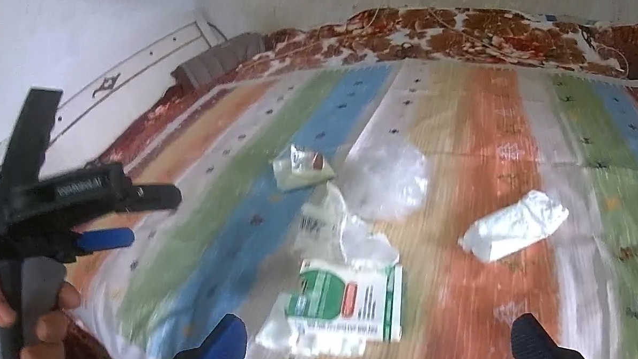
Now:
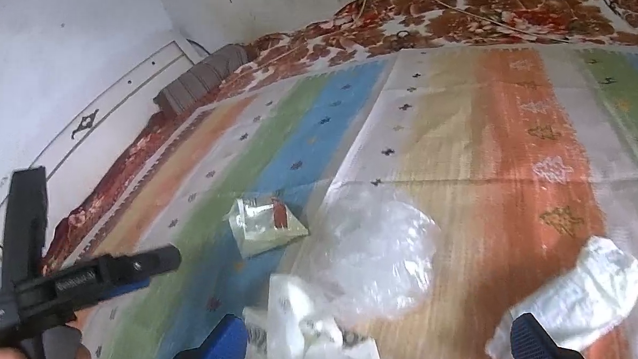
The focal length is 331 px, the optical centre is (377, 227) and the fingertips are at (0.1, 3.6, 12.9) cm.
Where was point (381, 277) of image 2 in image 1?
[393, 197]
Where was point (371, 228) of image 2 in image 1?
[388, 167]
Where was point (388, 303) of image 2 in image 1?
[396, 213]
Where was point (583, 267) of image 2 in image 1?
[522, 203]
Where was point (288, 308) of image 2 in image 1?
[334, 201]
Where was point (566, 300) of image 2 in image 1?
[510, 219]
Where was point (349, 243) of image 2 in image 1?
[372, 176]
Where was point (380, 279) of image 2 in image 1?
[392, 198]
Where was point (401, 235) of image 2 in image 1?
[409, 172]
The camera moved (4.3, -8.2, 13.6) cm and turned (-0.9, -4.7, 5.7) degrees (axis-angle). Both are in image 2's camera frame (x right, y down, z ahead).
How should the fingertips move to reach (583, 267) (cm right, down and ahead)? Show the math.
In image 1: (522, 203)
Lens distortion: too large to triangulate
Depth by eye ≈ 21.0 cm
Right of the camera ≈ 15.3 cm
Down from the camera ≈ 3.0 cm
Offset = (right, down, depth) - fingertips = (15.3, 3.0, 21.0) - (0.1, 3.6, 12.9) = (15.2, -0.6, 8.1) cm
Would closing now pinch that exact spot? no
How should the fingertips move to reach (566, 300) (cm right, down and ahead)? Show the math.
In image 1: (510, 219)
Lens distortion: too large to triangulate
Depth by eye ≈ 20.1 cm
Right of the camera ≈ 13.3 cm
Down from the camera ≈ 5.2 cm
Offset = (right, down, depth) - fingertips = (13.3, 5.2, 20.1) - (0.1, 3.6, 12.9) = (13.2, 1.6, 7.2) cm
Would closing now pinch that exact spot? no
